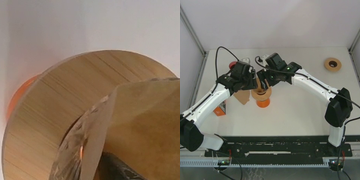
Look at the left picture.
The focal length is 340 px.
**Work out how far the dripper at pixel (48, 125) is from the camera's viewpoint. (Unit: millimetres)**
177 millimetres.

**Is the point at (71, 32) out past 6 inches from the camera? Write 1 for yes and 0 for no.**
1

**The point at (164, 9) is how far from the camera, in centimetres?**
35.4 centimetres.

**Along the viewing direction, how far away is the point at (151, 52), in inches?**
13.9 inches.

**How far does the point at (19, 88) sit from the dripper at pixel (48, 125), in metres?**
0.142 metres.

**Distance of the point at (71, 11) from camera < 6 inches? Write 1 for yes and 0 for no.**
0

